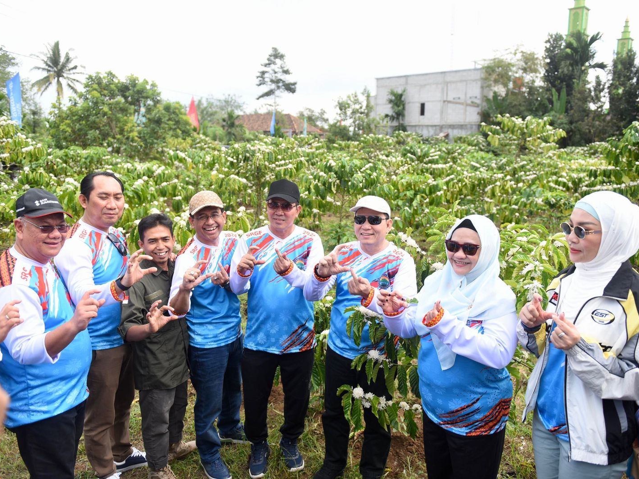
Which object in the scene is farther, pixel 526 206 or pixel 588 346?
pixel 526 206

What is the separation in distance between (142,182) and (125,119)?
1414 centimetres

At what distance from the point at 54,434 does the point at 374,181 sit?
486 cm

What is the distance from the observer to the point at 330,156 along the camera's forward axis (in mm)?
8857

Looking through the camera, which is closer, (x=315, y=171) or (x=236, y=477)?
(x=236, y=477)

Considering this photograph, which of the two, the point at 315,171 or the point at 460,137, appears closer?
the point at 315,171

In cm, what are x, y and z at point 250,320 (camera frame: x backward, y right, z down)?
(-308, -45, 53)

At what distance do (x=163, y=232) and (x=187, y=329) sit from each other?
25.1 inches

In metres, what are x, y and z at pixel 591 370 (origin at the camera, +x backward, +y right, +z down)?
(-1.81, 1.06, 0.51)

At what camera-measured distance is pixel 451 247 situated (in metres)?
2.26

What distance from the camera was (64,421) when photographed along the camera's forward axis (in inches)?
92.3

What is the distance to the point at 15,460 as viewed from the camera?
337 centimetres

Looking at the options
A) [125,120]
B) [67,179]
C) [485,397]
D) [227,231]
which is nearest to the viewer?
[485,397]

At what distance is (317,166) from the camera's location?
7480 millimetres

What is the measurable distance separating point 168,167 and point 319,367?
4.01m

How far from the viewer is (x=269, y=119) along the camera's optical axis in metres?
46.3

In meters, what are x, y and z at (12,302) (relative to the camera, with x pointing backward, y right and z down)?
(-1.99, -1.28, 0.26)

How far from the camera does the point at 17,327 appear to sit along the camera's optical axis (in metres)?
2.13

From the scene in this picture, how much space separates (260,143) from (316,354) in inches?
171

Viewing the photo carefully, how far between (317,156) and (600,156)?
27.1 feet

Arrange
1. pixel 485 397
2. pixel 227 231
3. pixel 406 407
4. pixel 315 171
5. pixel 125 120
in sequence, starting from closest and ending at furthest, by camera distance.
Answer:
1. pixel 485 397
2. pixel 406 407
3. pixel 227 231
4. pixel 315 171
5. pixel 125 120

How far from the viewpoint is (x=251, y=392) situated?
3064mm

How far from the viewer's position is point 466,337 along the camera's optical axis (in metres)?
2.06
